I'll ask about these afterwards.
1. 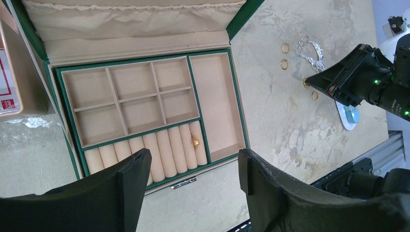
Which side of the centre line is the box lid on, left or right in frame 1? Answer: left
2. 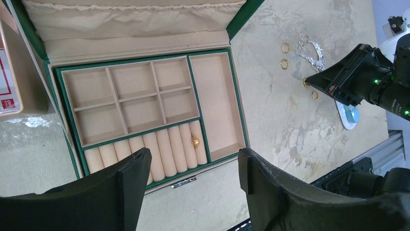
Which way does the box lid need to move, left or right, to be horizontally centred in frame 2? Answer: right
